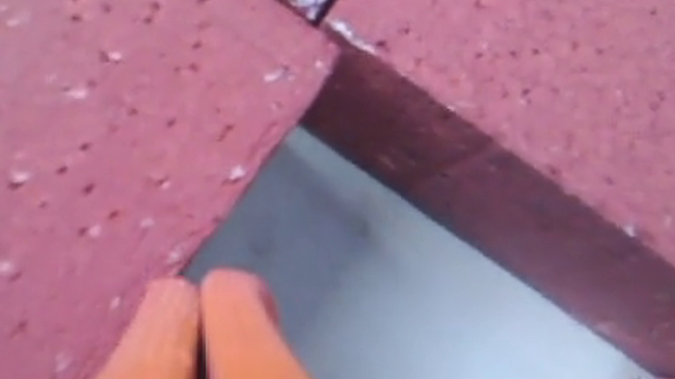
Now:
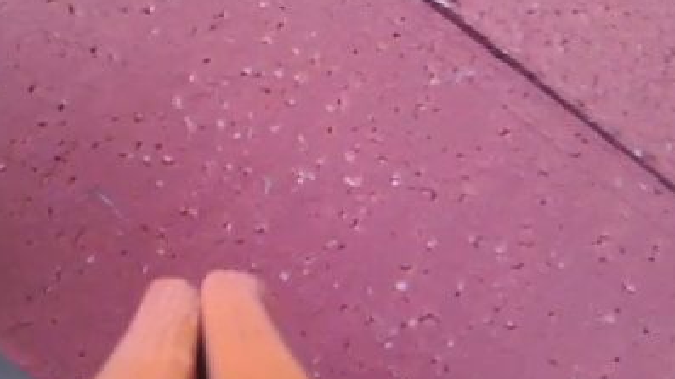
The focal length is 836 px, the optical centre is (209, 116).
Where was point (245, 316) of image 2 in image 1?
on the gripper
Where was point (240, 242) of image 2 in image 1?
out of view
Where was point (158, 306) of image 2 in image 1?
on the gripper
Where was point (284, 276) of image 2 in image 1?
out of view
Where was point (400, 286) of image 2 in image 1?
out of view
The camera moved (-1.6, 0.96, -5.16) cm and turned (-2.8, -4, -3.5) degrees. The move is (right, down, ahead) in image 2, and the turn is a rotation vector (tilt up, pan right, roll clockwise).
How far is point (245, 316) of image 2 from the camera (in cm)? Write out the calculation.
Same point in image 1: it moves with the camera, so can't triangulate
Depth by eye ~ 10.1 cm
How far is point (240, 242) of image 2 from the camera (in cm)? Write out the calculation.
Same point in image 1: out of view, so can't triangulate
Depth by eye ~ 18.0 cm
